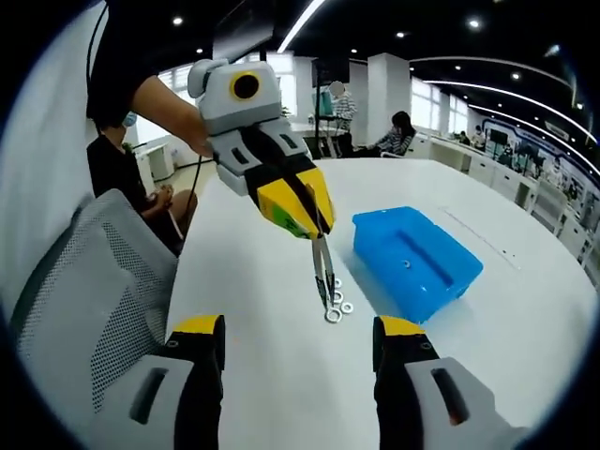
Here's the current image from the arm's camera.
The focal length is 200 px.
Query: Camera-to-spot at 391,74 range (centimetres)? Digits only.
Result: 284.8
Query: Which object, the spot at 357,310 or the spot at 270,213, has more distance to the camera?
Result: spot at 357,310
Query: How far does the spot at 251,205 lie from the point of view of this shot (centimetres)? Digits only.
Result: 41.9
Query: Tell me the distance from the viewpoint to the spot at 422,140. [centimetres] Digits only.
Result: 244.5
